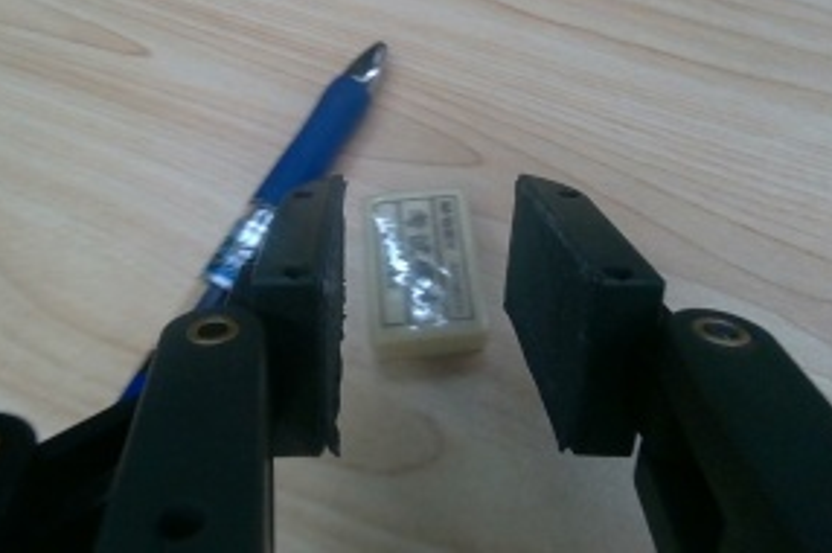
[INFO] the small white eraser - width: 0.8 inches
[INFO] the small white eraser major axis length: 1.3 inches
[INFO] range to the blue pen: 5.8 inches
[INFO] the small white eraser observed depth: 4.9 inches
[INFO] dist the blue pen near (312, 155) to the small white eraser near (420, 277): 1.6 inches
